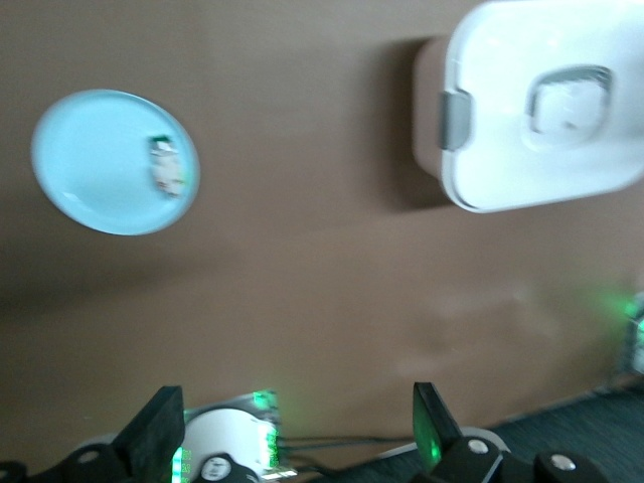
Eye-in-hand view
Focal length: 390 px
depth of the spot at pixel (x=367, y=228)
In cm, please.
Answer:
64.1 centimeters
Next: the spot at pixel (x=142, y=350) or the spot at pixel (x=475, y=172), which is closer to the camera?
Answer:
the spot at pixel (x=475, y=172)
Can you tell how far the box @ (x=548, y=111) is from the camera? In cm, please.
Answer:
47.2 centimeters
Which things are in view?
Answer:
A light blue plate, a small whitish item with a green end, a white lidded container, dark gripper parts, cables and some green-lit equipment on a brown table.
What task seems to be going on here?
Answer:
Possibly moving a small item between plate and container
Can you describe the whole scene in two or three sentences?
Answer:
A brown tabletop is seen from a robot's wrist or hand-held camera, with a light blue round plate at the upper left and a lidded white container at the upper right. A small whitish item with a green end lies on the plate. Dark gripper parts, cables and green lights show along the bottom and right edges.
